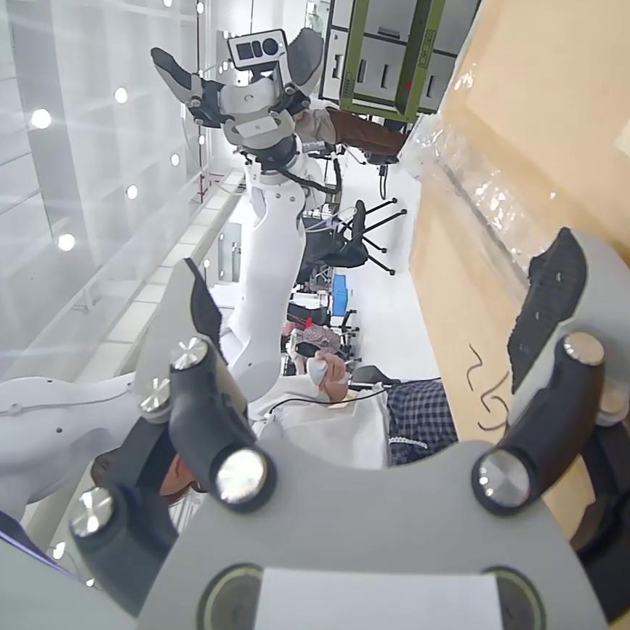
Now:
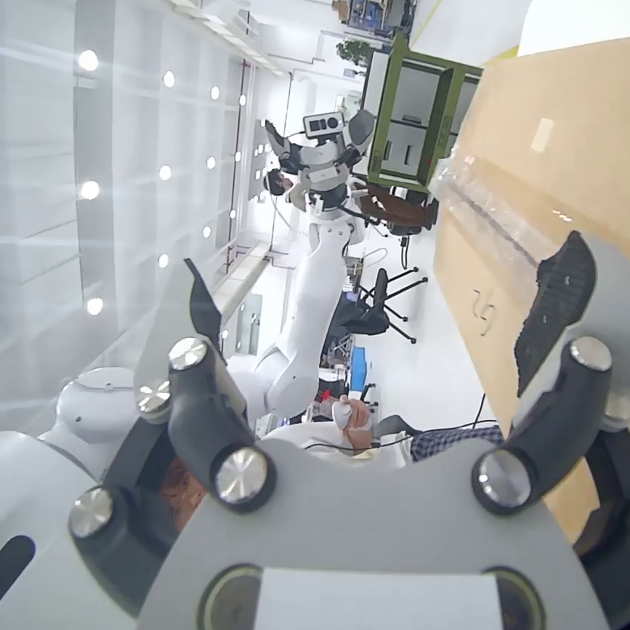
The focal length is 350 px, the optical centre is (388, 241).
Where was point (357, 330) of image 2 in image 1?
[335, 264]
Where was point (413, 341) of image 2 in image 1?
[392, 272]
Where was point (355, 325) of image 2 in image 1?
[334, 258]
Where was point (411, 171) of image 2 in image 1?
[389, 96]
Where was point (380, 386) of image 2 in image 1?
[361, 314]
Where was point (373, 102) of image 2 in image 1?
[344, 11]
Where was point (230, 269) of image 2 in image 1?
[205, 198]
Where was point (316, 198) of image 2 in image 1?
[251, 159]
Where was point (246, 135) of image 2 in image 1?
[208, 49]
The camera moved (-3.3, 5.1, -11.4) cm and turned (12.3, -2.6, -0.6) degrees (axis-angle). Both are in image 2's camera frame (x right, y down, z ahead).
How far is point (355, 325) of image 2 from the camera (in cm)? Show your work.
In image 1: (334, 258)
Lens distortion: small
Without the rotation = (334, 258) rotated by (-12.3, 2.6, 0.6) degrees = (348, 334)
Parallax in y = 334 - 325 = 9 px, too small to triangulate
Depth by eye ~ 310.5 cm
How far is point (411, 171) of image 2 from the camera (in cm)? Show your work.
In image 1: (389, 96)
Lens distortion: small
Without the rotation = (389, 96) rotated by (-12.3, 2.6, 0.6) degrees = (405, 178)
Parallax in y = 178 - 171 = 7 px, too small to triangulate
Depth by eye ~ 205.3 cm
